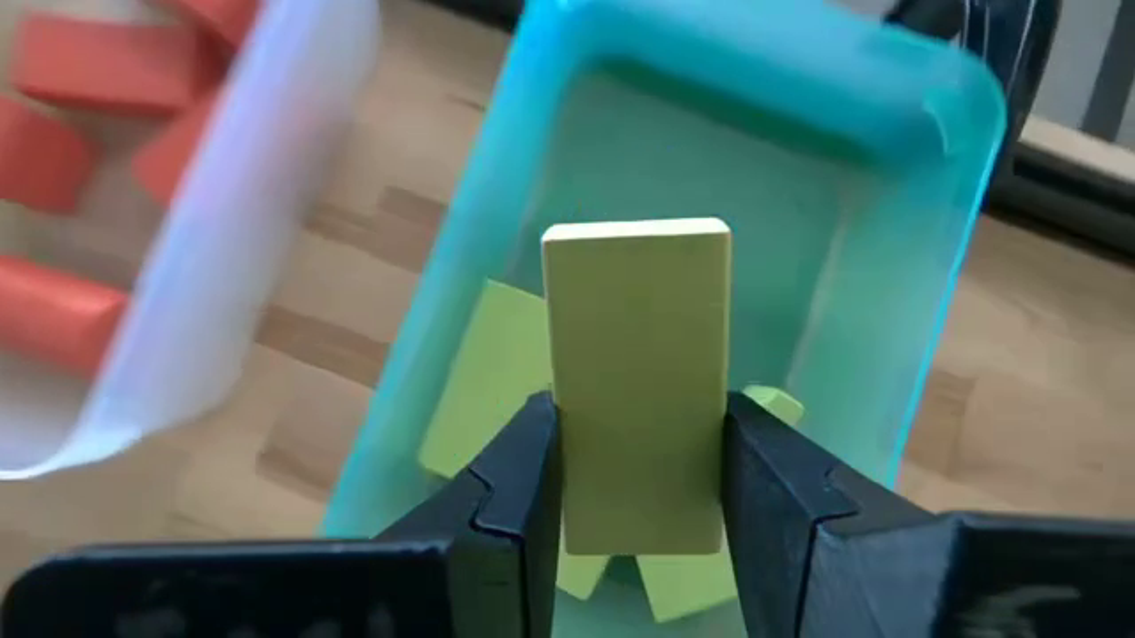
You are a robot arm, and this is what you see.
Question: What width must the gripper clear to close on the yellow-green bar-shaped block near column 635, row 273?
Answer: 1.1 inches

